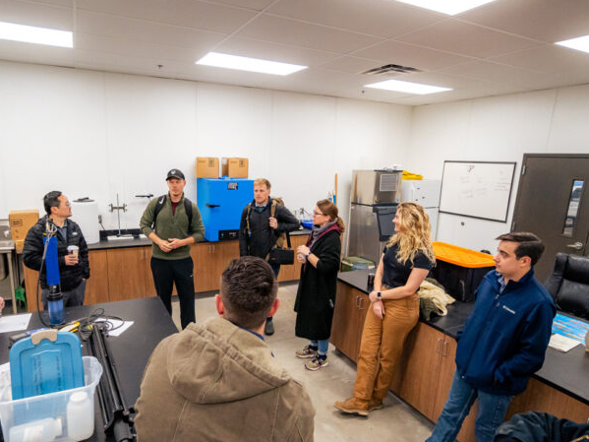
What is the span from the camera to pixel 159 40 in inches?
126

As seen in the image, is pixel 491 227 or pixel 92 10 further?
pixel 491 227

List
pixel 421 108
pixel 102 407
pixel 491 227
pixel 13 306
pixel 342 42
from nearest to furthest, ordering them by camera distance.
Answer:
pixel 102 407 < pixel 342 42 < pixel 13 306 < pixel 491 227 < pixel 421 108

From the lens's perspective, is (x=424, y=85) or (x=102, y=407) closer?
(x=102, y=407)

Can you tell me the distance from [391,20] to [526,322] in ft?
6.97

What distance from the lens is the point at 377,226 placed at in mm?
5902

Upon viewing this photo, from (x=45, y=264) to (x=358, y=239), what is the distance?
485cm

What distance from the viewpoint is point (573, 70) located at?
4017 mm

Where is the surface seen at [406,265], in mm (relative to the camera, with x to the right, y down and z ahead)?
(757, 311, 2514)

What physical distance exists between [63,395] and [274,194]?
473 centimetres

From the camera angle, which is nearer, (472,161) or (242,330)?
(242,330)

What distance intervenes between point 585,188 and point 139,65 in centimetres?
552

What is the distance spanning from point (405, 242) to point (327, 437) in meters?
1.49

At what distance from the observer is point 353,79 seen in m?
4.70

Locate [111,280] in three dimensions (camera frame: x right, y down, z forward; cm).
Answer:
(-226, 73, 421)

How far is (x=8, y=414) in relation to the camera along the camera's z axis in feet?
3.76

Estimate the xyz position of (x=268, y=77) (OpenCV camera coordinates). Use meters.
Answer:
(-0.35, -1.82, 4.65)

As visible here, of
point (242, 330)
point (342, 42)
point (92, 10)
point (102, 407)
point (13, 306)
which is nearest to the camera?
point (242, 330)

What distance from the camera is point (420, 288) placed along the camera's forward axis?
2823mm

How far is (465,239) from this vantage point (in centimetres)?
605

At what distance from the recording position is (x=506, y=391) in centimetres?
196

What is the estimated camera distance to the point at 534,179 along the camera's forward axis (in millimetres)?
5100

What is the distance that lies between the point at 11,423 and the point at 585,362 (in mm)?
2860
